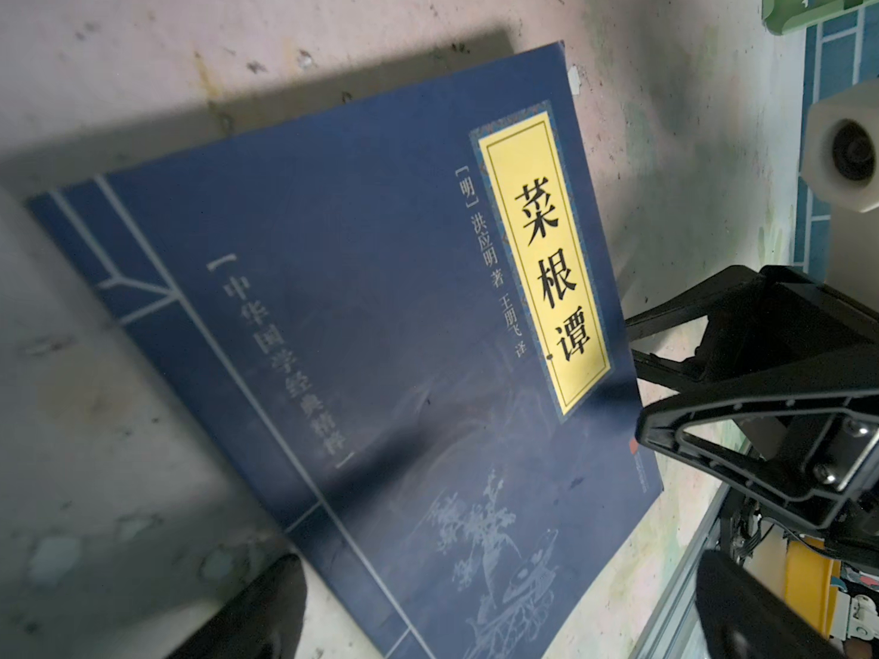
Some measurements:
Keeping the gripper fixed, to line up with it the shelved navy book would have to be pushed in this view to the right.
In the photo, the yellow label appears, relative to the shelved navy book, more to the right.
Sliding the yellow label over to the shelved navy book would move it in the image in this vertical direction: down.
